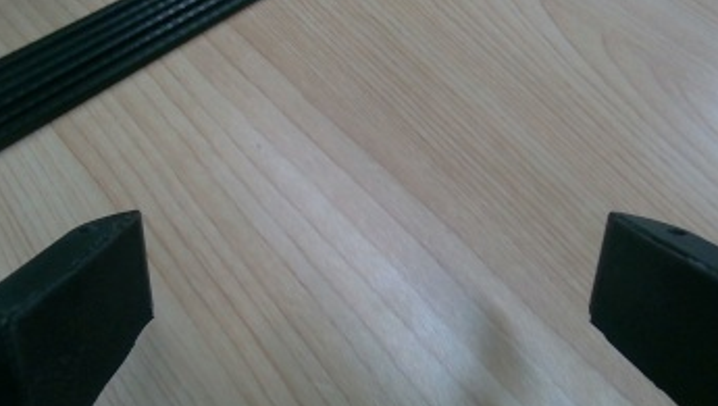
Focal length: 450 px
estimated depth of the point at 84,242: 6.8 cm
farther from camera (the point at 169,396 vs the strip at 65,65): the strip at 65,65
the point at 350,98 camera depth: 16.0 cm
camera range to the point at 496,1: 18.3 cm
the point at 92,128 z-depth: 15.0 cm
